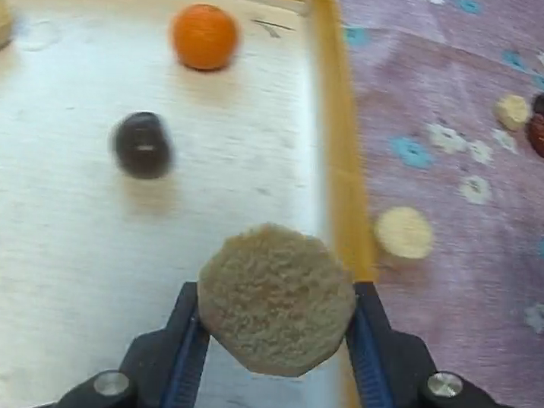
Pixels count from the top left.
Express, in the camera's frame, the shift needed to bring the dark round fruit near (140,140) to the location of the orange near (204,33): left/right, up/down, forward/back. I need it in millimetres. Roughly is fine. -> 21 millimeters to the right, 55 millimeters up, 35 millimeters forward
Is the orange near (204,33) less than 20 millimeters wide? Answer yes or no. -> no
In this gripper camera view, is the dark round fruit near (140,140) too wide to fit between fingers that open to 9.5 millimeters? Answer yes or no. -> yes
